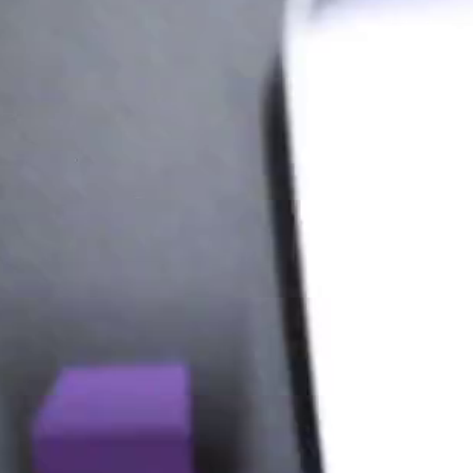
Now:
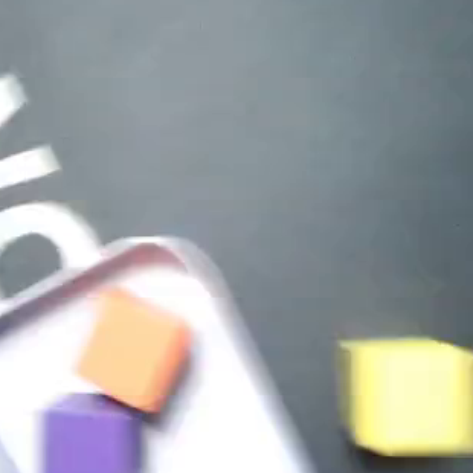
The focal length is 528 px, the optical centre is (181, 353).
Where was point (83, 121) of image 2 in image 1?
out of view
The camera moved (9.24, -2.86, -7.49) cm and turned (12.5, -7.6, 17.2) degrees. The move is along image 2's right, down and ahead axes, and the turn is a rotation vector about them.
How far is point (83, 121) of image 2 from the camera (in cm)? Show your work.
Match in image 1: out of view, so can't triangulate
Depth ≈ 15.5 cm
